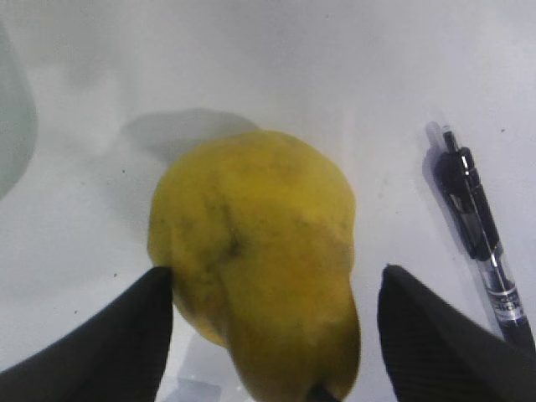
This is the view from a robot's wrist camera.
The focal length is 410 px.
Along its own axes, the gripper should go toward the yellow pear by 1 cm to the left and 3 cm up.
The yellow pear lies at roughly 11 cm from the camera.
